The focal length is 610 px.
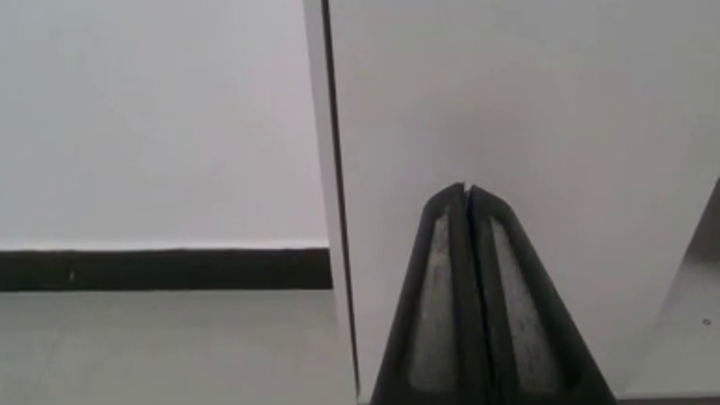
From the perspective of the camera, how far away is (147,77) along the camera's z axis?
625mm

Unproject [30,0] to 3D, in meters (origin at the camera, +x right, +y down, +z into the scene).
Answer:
(-0.293, -0.180, 0.583)

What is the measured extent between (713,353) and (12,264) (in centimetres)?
79.9

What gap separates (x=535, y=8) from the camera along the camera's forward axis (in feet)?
0.936

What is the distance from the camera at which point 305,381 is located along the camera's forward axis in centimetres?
69.2

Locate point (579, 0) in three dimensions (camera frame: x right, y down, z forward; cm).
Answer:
(10.4, -9.5, 28.3)

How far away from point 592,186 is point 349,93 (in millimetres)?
156

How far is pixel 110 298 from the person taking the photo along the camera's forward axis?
31.66 inches

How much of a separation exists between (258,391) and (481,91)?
19.38 inches

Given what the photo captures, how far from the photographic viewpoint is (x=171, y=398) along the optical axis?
687 mm

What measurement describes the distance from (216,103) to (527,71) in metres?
0.406

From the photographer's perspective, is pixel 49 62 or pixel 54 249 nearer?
pixel 49 62

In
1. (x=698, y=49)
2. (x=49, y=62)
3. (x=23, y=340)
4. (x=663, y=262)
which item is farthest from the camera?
(x=23, y=340)

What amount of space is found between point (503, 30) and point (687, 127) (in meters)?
0.125

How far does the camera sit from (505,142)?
33.3cm

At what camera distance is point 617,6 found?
284mm

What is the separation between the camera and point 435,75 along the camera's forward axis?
1.012 feet

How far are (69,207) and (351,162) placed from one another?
1.691 ft

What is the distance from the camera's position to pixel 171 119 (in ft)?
2.150

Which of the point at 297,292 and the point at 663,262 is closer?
the point at 663,262

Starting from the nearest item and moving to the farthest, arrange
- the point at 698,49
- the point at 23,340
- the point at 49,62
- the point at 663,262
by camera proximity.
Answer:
the point at 698,49, the point at 663,262, the point at 49,62, the point at 23,340

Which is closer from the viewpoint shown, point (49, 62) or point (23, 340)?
point (49, 62)

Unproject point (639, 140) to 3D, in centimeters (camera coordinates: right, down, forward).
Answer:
(15.8, -3.5, 33.3)
